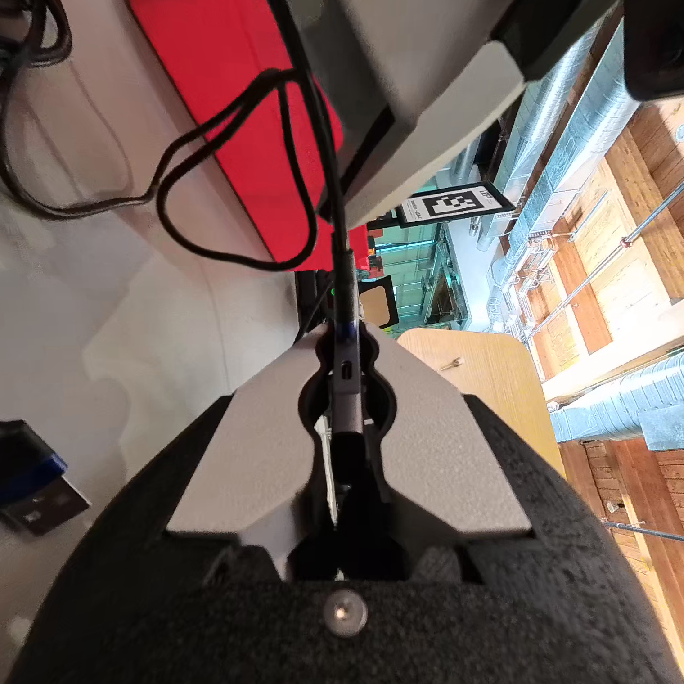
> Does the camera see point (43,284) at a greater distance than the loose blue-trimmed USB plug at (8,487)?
yes
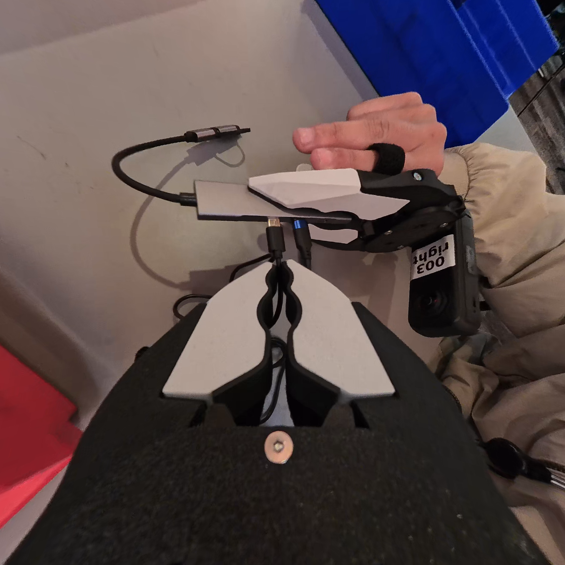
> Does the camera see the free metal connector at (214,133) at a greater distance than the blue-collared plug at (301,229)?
yes
